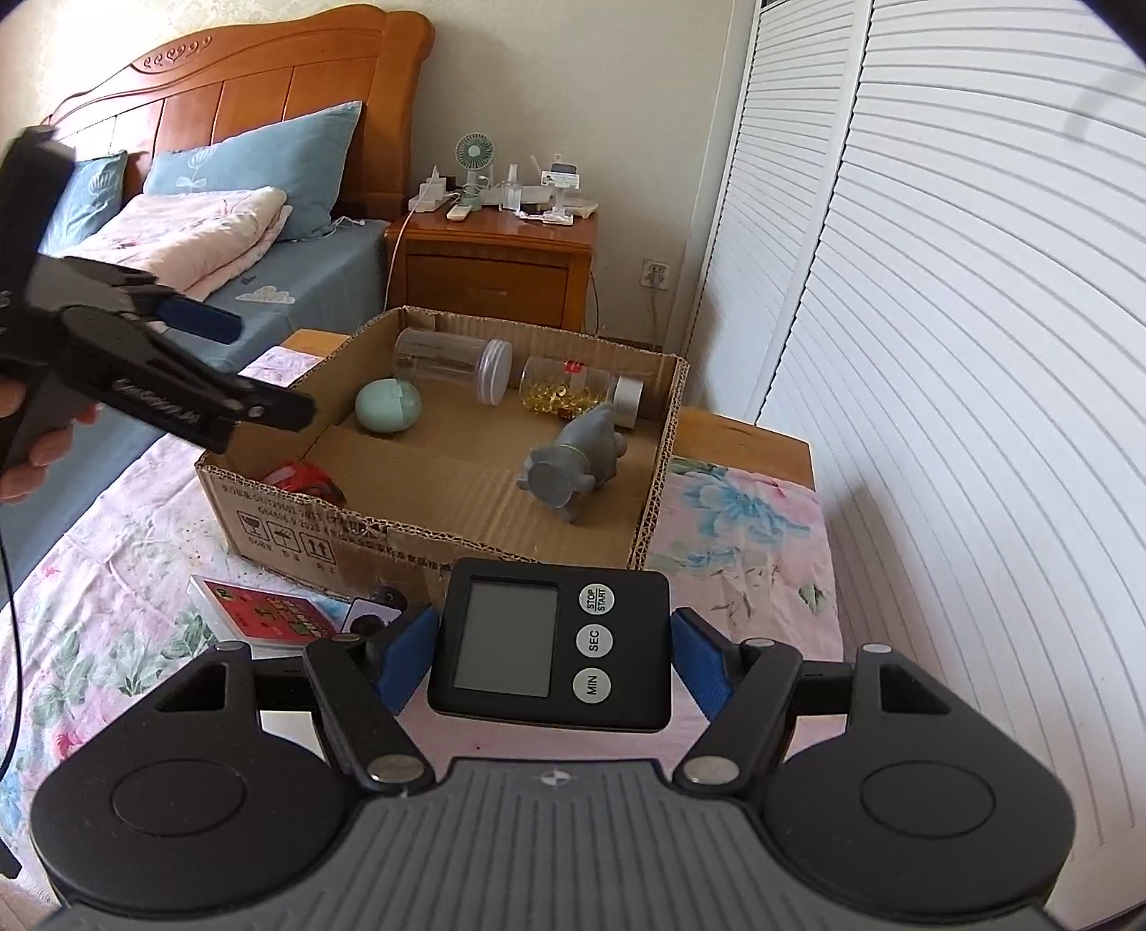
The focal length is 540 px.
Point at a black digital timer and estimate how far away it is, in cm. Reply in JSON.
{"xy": [551, 646], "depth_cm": 11.6}
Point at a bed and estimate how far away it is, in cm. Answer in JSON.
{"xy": [216, 236], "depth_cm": 80.8}
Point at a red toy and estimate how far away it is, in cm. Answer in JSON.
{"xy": [305, 479], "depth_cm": 30.6}
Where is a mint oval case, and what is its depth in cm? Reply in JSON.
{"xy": [387, 407], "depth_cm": 37.9}
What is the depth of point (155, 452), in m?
0.37
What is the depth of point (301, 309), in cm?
83.2
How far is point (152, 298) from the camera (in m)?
0.20
